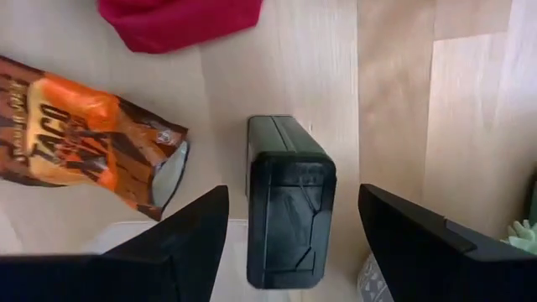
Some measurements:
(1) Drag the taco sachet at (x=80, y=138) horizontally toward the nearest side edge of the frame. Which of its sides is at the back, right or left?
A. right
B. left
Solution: A
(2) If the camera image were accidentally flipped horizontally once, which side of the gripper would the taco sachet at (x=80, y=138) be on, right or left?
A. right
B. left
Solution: A
